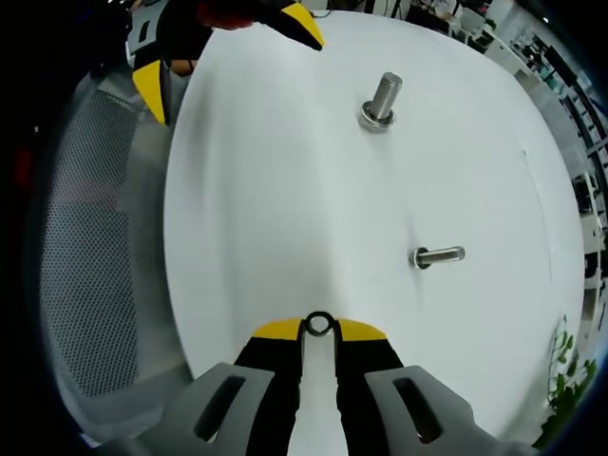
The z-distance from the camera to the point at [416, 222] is 167 millimetres.
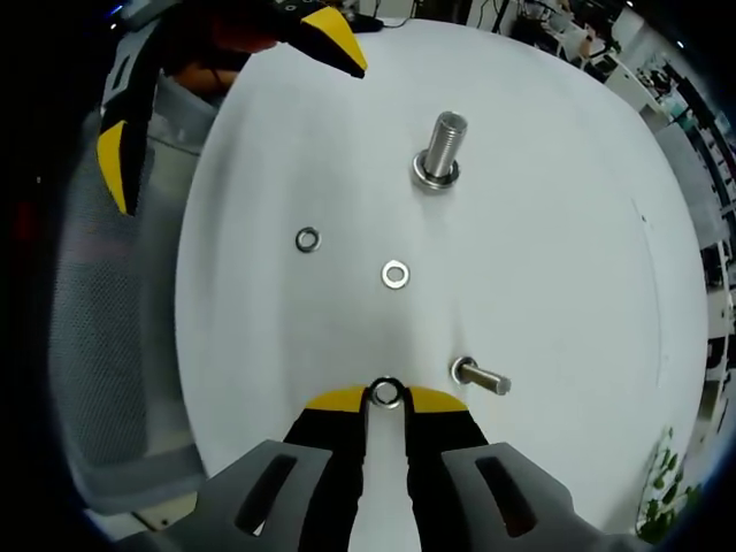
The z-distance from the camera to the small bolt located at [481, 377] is 120 millimetres.
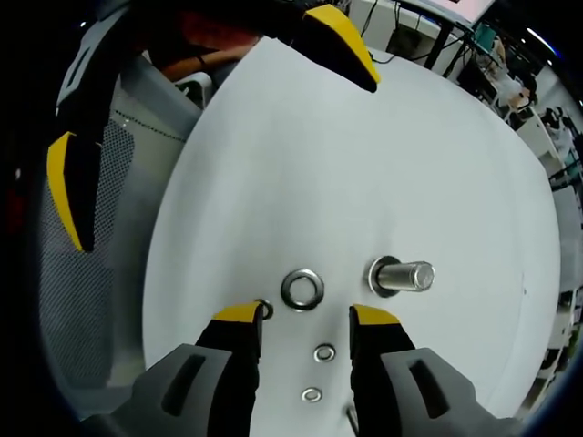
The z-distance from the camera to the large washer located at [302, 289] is 154 millimetres.
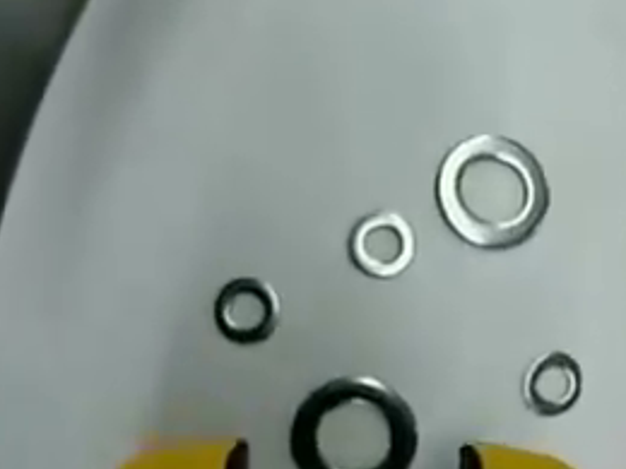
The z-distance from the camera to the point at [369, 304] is 145 millimetres.
